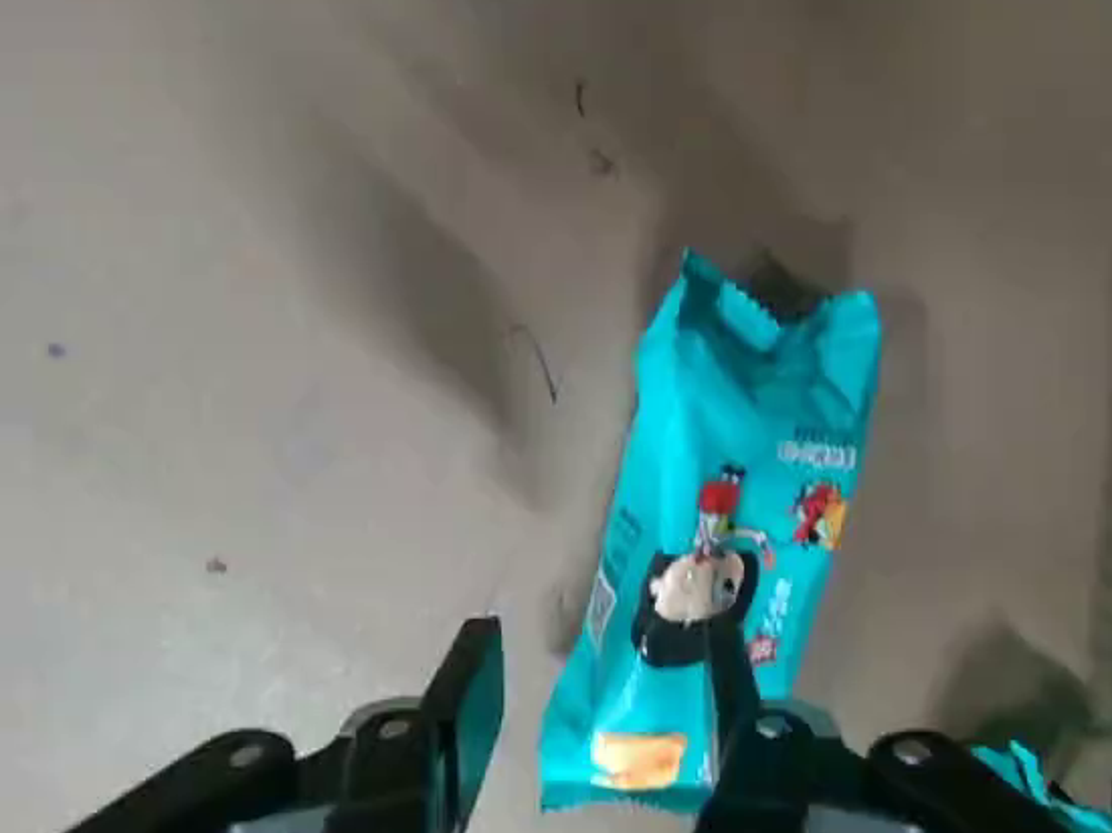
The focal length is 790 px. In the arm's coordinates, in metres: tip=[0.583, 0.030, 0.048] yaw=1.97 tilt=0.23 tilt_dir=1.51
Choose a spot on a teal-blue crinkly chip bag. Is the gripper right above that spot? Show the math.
Teal-blue crinkly chip bag: pixel (720, 567)
Where the gripper would land: (590, 597)
Error right in the picture ≈ 0.026 m
Error up in the picture ≈ 0.013 m
Picture right, in the arm's axes = (cos(yaw), sin(yaw)) = (cos(1.97), sin(1.97)) = (-0.389, 0.921)
Picture up, in the arm's axes = (-sin(yaw), cos(yaw)) = (-0.921, -0.389)
Move = error right × picture right + error up × picture up = 0.026 × (-0.389, 0.921) + 0.013 × (-0.921, -0.389) = (-0.022, 0.019) m
New position = tip + move = (0.583, 0.030) + (-0.022, 0.019) = (0.561, 0.049) m
Length of the move = √((-0.022)² + 0.019²) = 0.029 m
Lined up (within 0.02 m)? 0.029 ≥ 0.02, so no
